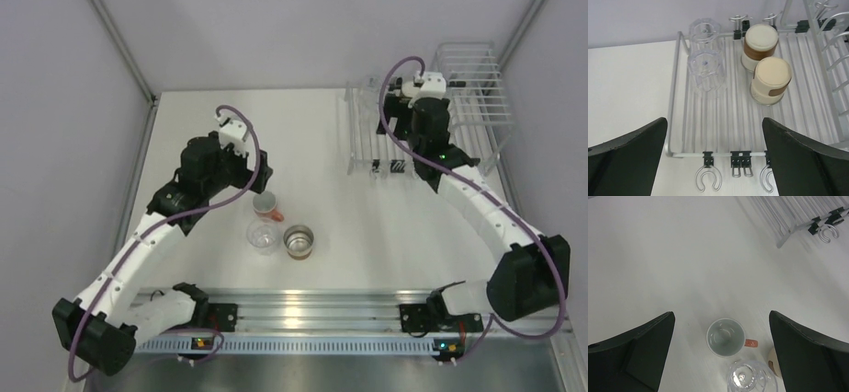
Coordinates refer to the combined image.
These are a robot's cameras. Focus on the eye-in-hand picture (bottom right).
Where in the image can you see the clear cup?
[752,379]

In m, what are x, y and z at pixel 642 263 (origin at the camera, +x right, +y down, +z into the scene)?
(-0.186, -0.074, 0.405)

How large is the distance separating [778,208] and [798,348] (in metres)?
0.484

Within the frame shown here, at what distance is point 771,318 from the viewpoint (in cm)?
14.5

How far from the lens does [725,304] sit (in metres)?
0.388

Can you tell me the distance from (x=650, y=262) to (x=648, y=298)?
0.299 feet

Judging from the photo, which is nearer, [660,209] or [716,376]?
[716,376]

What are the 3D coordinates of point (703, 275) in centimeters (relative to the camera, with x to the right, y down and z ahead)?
(-3.8, -4.6, 40.4)

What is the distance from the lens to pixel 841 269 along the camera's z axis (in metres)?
0.425

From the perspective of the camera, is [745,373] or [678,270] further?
[678,270]

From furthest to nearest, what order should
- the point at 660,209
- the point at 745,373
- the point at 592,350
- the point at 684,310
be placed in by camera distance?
the point at 660,209
the point at 684,310
the point at 745,373
the point at 592,350

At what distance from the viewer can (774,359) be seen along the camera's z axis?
0.329 meters

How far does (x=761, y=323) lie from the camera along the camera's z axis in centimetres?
38.0

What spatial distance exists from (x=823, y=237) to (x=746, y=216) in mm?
200

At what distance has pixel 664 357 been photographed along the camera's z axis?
124 mm

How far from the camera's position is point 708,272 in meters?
0.407

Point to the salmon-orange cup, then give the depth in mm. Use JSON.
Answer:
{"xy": [725, 337], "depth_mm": 364}

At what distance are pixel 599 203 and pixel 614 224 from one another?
0.257 ft

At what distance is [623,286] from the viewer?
1.277ft
